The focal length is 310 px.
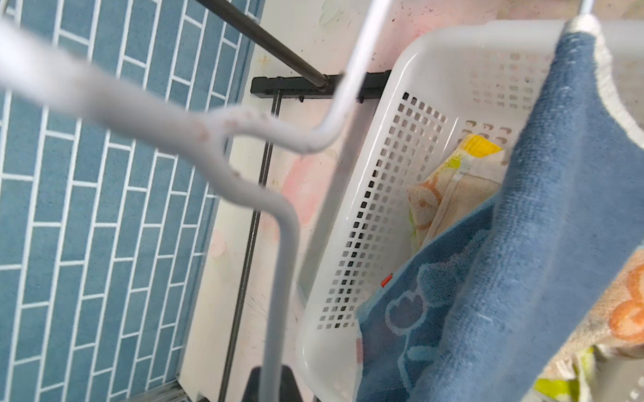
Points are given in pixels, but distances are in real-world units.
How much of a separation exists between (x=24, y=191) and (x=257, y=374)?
455 millimetres

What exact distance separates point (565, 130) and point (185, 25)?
522 mm

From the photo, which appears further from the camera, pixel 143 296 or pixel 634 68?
pixel 143 296

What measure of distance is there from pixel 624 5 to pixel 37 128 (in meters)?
0.622

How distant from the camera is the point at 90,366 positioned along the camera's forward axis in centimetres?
46.5

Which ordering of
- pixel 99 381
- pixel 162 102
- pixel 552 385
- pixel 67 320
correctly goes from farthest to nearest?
1. pixel 99 381
2. pixel 67 320
3. pixel 552 385
4. pixel 162 102

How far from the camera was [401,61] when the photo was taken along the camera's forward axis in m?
0.293

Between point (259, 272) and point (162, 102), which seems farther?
point (259, 272)

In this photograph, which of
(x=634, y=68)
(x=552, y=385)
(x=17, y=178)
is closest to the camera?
(x=634, y=68)

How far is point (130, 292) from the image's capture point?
498 millimetres

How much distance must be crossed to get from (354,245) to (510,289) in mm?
229

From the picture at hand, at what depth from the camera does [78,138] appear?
38.2 centimetres

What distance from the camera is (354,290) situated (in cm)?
36.3

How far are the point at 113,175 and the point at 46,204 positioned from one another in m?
0.093

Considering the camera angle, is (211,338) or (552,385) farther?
(211,338)

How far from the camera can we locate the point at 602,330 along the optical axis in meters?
0.232

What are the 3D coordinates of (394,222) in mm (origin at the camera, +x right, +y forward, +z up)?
(75, 356, -23)

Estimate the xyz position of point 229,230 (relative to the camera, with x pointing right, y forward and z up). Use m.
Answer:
(-0.179, 0.571, -0.053)

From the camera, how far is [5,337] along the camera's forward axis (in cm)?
35.8

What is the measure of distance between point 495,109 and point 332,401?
0.301 m

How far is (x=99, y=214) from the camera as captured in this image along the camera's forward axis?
427 millimetres

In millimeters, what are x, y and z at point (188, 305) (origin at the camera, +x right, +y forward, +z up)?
(-278, 607, -203)

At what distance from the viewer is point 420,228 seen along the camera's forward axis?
33.9cm
